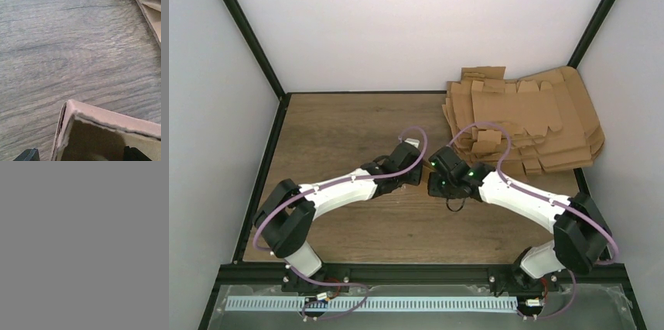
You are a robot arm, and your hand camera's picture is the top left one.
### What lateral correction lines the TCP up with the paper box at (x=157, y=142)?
0.037 metres right

